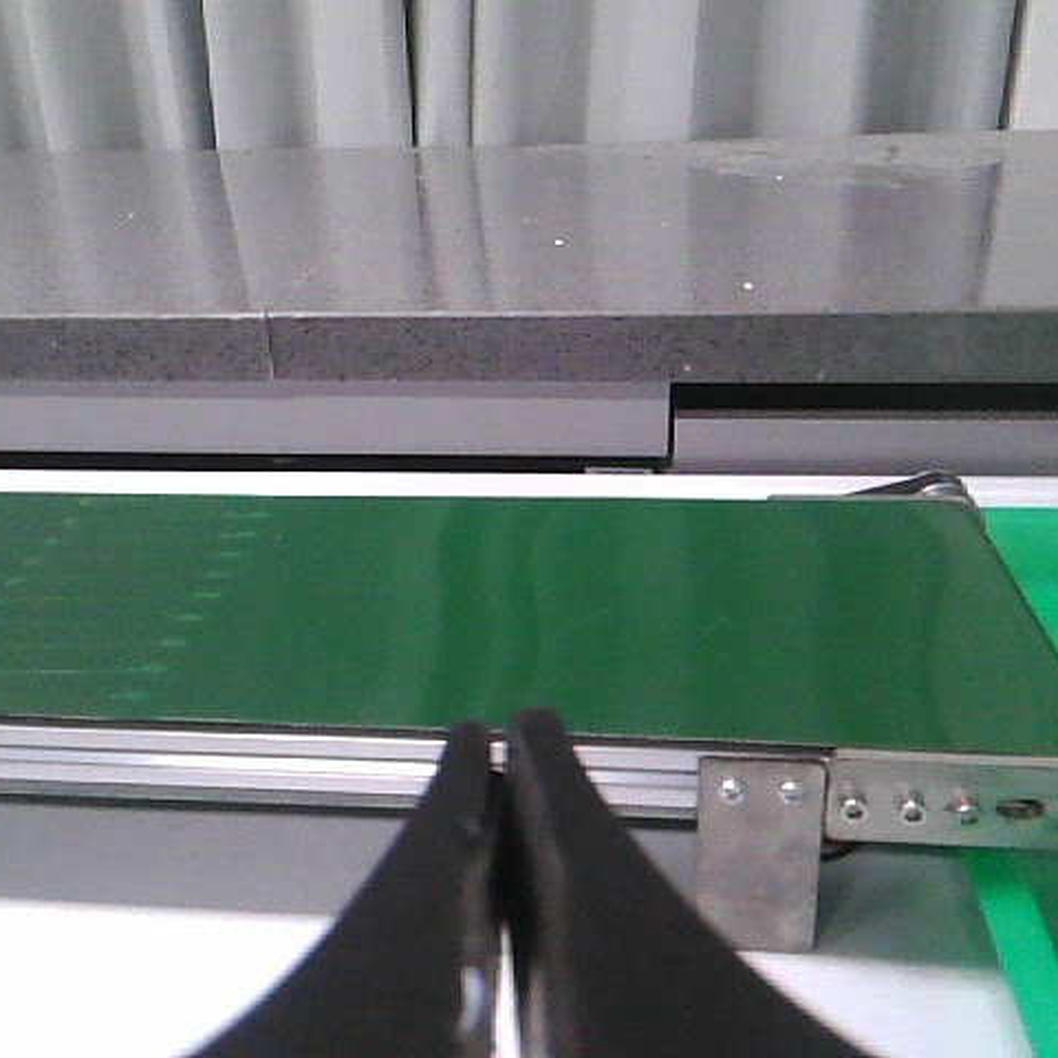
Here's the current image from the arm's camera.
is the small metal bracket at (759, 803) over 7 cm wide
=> no
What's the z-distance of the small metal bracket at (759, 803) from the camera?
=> approximately 29.2 cm
